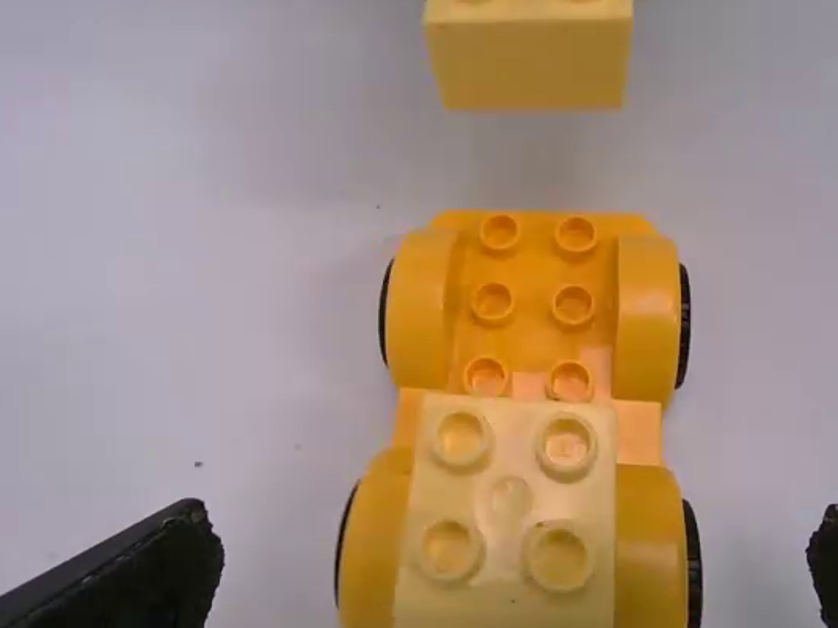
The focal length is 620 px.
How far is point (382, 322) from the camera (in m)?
0.124
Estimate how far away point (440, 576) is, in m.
0.087
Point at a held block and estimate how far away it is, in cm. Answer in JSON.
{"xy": [529, 60], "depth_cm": 9.6}
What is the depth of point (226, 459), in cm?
13.8
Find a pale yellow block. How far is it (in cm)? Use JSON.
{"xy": [507, 624], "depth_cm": 8.6}
